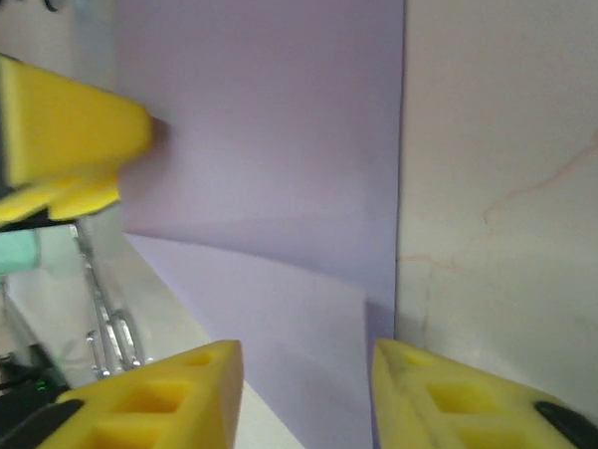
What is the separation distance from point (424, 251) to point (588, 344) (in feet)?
0.14

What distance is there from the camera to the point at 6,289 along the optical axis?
2.037ft

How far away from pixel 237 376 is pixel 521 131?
0.09 meters

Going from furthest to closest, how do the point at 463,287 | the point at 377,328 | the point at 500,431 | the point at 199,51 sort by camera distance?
the point at 199,51
the point at 377,328
the point at 463,287
the point at 500,431

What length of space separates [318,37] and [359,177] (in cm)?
4.8

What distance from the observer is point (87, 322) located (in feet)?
1.11

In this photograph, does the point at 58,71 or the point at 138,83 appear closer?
the point at 138,83

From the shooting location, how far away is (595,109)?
0.08 m

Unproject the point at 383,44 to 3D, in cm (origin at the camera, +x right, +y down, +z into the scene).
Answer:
(2.4, -5.1, 11.0)

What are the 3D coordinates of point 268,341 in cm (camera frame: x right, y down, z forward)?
(-1.3, 4.9, 16.3)

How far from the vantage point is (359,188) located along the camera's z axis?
4.80 inches

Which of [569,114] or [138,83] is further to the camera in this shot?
[138,83]

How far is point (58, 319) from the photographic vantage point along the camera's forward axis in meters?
0.41

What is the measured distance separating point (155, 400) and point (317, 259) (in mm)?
75

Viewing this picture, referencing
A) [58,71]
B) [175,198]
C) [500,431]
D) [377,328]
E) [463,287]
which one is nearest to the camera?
[500,431]

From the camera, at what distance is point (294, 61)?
0.14 m

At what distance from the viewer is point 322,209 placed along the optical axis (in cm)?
13.3

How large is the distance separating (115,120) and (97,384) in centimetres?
7.9

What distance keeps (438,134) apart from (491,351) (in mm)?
58

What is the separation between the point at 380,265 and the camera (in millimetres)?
120

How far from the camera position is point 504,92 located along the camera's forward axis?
0.295ft

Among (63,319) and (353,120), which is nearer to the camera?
(353,120)

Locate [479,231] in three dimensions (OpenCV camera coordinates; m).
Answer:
(0.046, 0.002, 0.098)
